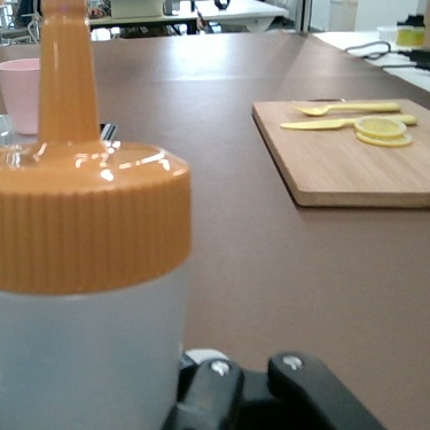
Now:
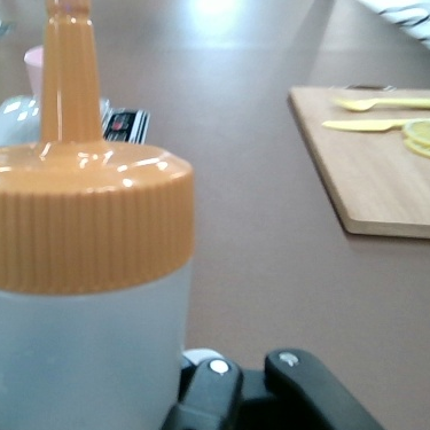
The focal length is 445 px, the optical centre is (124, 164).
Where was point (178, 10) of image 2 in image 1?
[156, 54]
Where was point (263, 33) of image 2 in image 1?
[233, 68]
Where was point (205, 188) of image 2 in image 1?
hidden
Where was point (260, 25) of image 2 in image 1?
[232, 62]
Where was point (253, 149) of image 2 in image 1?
[216, 149]
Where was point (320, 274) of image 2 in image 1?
[269, 236]
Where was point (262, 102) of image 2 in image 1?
[227, 116]
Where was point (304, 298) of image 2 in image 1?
[252, 254]
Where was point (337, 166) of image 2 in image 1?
[291, 155]
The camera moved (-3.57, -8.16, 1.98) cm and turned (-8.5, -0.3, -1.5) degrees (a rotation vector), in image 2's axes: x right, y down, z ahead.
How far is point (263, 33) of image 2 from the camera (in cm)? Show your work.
Match in image 1: (233, 68)
Lens distortion: small
Corrected for the turn = (233, 68) rotated by (8.5, 0.3, 1.5) degrees = (244, -1)
Shift in y = -1 − 33 = -34 px
Pixels from centre = -1 − 164 = -165 px
Depth = (focal length × move down − pixels from centre × move ahead) / shift = (445 × (-8.16) − (-165) × 1.98) / (-34) = (-3631.2 − (-326.7)) / (-34) = -3304.5 / (-34) = 97.2 cm
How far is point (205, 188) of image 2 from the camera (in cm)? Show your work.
Match in image 1: hidden, so can't triangulate
Estimated depth ≈ 47.5 cm
